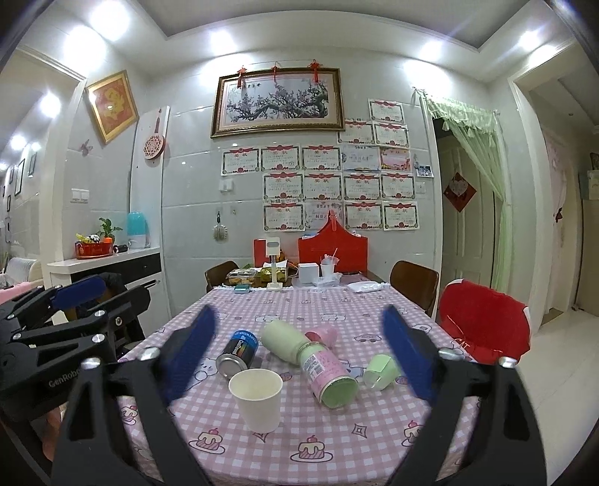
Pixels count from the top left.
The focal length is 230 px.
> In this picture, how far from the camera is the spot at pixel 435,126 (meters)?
about 1.48 meters
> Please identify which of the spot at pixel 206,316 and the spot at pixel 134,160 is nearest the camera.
the spot at pixel 206,316
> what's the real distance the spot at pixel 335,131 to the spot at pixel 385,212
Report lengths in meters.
about 0.67 meters
